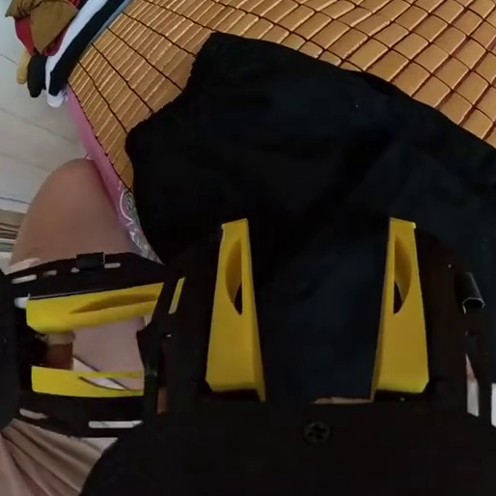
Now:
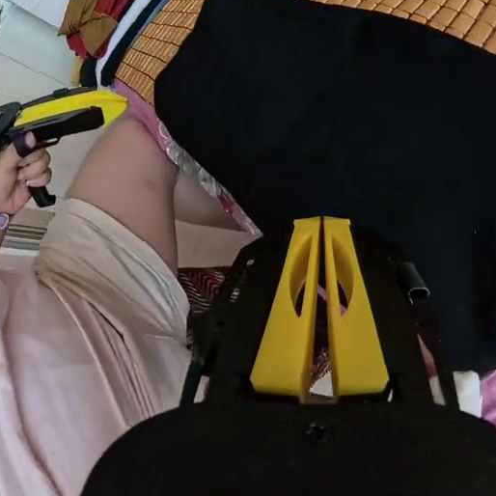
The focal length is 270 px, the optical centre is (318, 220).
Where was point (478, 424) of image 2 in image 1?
on the gripper
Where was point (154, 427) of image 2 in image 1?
on the gripper
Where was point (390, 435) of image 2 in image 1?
on the gripper
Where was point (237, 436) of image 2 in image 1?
on the gripper
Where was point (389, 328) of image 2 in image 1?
on the gripper
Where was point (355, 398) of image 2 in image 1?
on the gripper
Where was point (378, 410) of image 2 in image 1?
on the gripper
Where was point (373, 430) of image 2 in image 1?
on the gripper
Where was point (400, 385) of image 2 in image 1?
on the gripper
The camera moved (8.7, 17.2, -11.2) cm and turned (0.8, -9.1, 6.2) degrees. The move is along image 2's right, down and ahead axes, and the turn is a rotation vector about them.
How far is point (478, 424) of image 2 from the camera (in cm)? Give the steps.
In image 1: it moves with the camera, so can't triangulate
Estimated depth ≈ 4.2 cm
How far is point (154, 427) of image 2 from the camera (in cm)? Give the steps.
In image 1: it moves with the camera, so can't triangulate
Estimated depth ≈ 4.2 cm
